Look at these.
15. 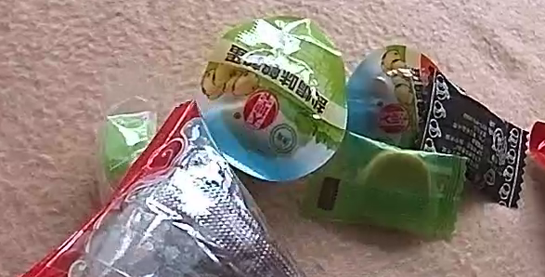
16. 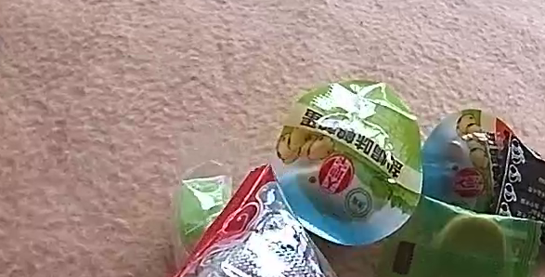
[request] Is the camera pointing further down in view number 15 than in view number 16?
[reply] yes
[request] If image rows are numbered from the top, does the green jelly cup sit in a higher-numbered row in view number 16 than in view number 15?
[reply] yes
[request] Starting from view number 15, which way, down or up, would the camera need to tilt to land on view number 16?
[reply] up
